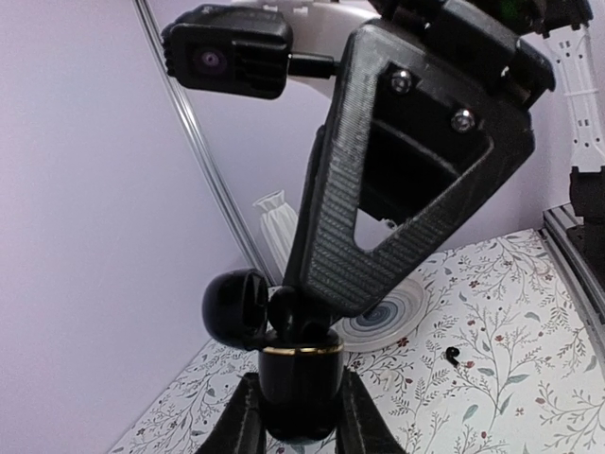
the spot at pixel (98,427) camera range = 0.41 m
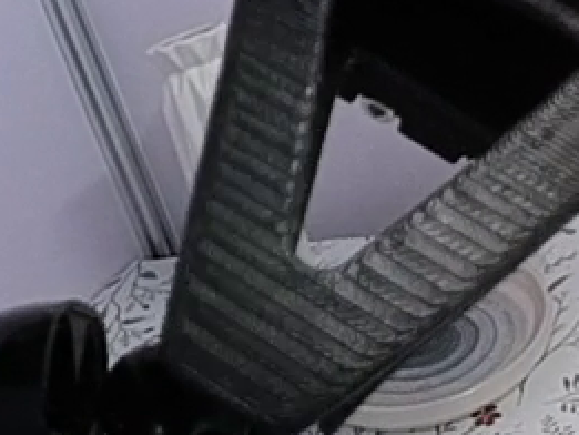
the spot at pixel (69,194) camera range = 0.79 m
